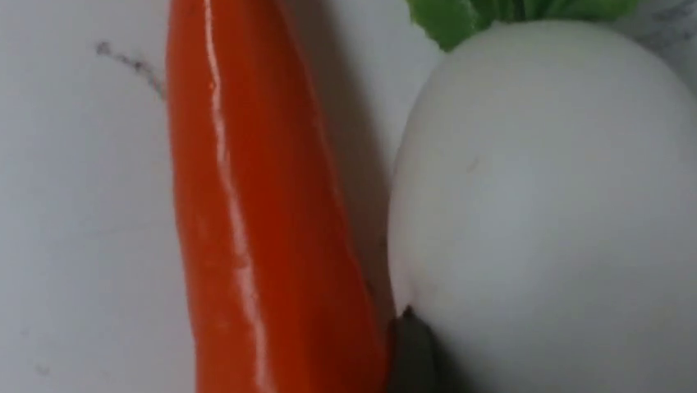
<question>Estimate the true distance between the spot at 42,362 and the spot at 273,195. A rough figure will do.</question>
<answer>My estimate is 6 cm.</answer>
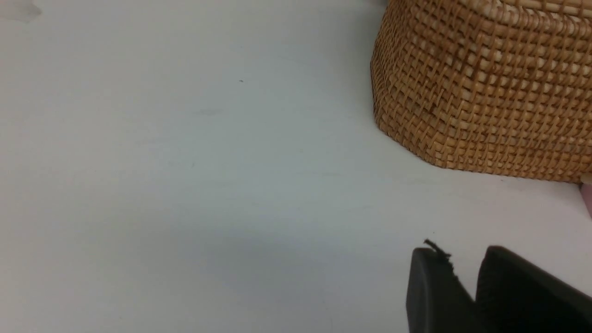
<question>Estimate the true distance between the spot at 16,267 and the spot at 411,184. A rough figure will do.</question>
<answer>My estimate is 23 cm.</answer>
